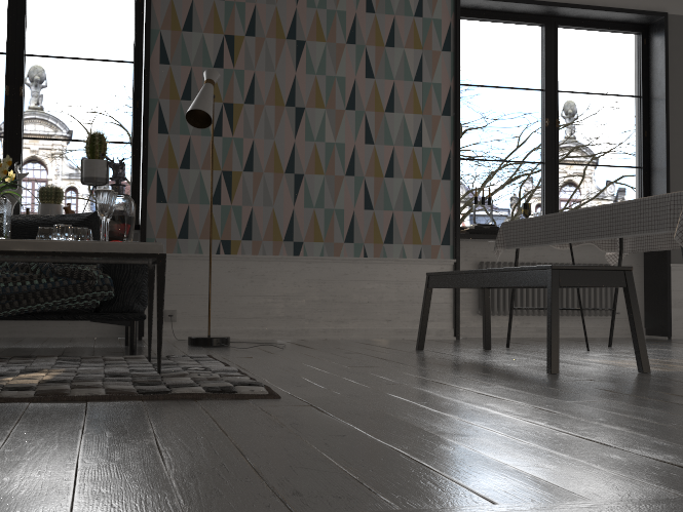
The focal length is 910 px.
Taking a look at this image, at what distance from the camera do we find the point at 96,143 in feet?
20.2

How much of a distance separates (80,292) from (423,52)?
11.5ft

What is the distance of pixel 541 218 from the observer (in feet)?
17.0

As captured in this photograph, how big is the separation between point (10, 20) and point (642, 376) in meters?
4.84

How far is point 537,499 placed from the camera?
1438mm

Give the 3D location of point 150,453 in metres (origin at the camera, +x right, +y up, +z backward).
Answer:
(-0.38, -0.39, -1.81)

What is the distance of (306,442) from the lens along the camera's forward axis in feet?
6.40

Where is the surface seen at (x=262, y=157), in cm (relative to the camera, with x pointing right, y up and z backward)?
(-57, 71, -649)

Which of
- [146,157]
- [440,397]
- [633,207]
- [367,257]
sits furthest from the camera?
[367,257]

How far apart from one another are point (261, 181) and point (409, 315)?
147 cm

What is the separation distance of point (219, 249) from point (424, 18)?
2.34 metres

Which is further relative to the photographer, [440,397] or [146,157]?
[146,157]

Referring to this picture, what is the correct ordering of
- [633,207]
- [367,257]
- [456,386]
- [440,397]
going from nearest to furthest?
[440,397] → [456,386] → [633,207] → [367,257]

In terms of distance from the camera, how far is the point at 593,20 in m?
7.44

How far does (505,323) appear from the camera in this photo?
23.7 feet

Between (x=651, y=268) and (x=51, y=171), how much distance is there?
104 feet

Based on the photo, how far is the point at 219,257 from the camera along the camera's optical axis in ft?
20.9

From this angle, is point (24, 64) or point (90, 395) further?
point (24, 64)

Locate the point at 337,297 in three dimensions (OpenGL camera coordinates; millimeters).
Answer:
(-31, -297, -6591)

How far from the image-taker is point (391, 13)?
6790 mm

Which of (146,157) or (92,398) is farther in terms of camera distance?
(146,157)

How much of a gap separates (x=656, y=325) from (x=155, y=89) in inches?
171

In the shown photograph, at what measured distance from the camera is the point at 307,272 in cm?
654
